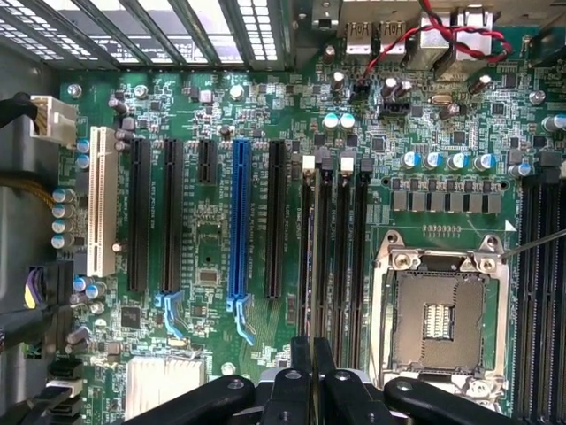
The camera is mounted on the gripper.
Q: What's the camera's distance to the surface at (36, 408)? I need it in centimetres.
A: 19.1 cm
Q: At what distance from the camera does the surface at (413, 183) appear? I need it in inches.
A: 7.9 in
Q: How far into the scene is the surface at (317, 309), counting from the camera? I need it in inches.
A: 8.0 in
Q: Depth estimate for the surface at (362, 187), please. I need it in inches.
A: 7.8 in
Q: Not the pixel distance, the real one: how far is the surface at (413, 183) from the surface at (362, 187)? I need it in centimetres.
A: 3.0 cm
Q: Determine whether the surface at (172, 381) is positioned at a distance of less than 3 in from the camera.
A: Nope
